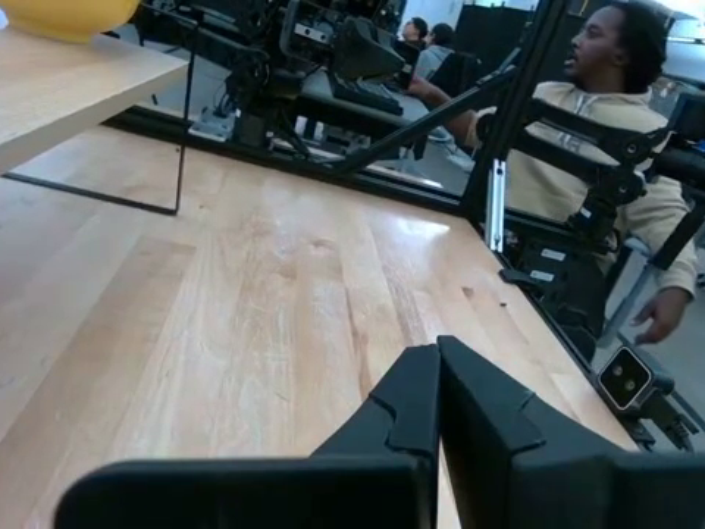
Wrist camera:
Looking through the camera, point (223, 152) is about 68.5cm away.
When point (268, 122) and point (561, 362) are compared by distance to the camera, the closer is point (561, 362).
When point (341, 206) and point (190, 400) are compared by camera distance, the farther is point (341, 206).
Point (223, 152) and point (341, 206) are 18.8cm apart.
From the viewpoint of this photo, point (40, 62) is 26.9cm away.
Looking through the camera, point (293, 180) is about 68.7cm away.
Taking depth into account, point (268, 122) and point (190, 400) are 49.7cm apart.
